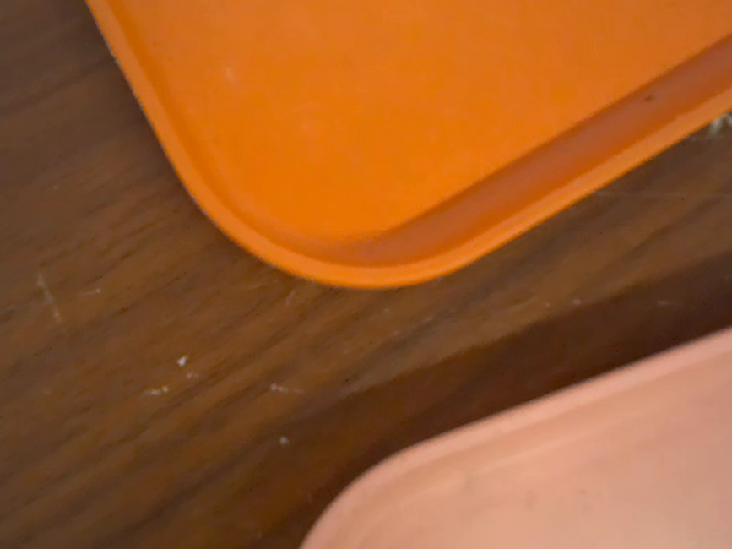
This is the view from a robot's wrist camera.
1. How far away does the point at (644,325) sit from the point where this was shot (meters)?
0.115 m
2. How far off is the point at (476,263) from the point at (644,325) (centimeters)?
3.3 cm
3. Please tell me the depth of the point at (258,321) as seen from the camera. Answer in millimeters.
103 mm
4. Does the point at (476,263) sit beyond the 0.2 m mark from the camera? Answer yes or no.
no
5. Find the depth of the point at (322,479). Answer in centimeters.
10.1 cm
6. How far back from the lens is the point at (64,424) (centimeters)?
9.5 cm
